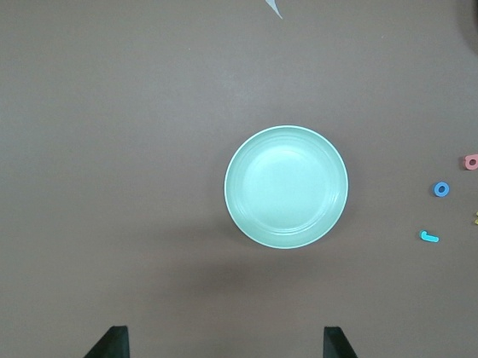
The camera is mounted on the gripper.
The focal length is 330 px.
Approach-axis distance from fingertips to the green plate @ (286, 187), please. 39.1 cm more.
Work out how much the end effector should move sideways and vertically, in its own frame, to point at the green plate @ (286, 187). The gripper should go 7.4 cm right and 6.3 cm up.
